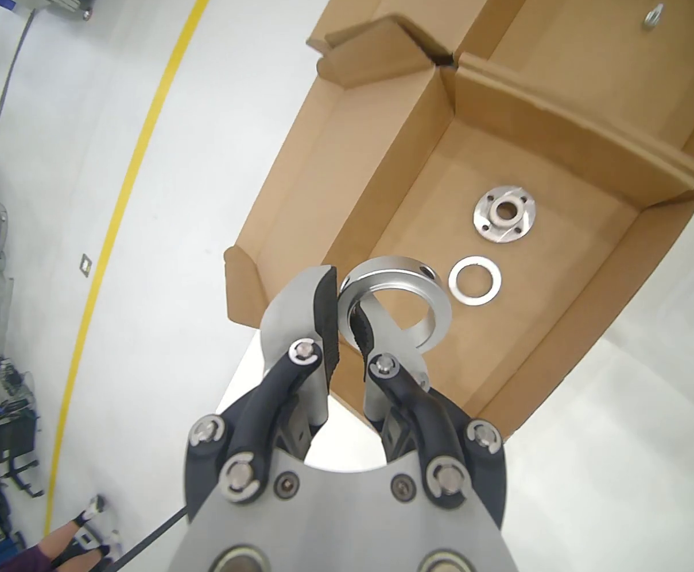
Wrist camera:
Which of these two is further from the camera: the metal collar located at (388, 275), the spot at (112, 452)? The spot at (112, 452) is further.
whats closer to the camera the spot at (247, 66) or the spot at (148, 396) The spot at (247, 66) is in front.
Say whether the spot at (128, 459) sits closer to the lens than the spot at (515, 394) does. no
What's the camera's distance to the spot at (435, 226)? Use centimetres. Close to 30.3 cm.
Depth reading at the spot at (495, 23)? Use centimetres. Looks like 25.0 cm.
